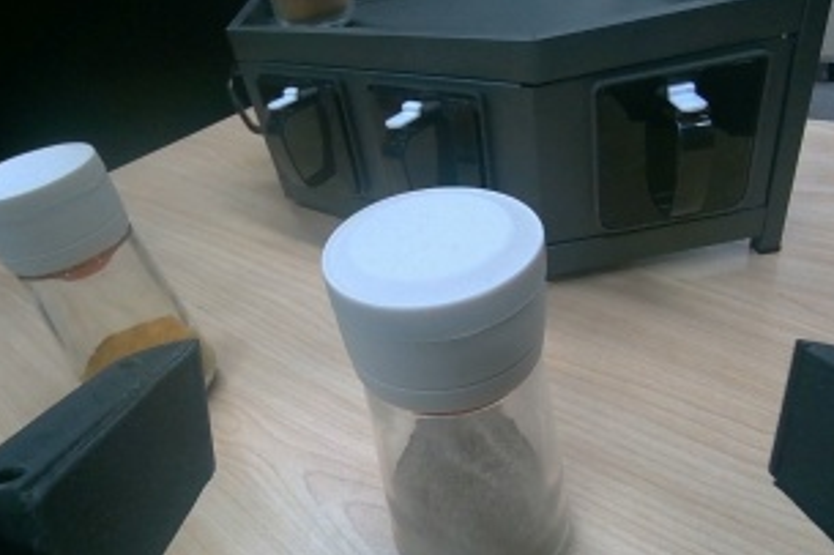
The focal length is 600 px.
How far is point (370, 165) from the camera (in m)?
0.417
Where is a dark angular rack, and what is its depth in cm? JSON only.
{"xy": [570, 47], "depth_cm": 28.5}
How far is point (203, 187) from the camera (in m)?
0.615
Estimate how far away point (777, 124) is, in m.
0.313
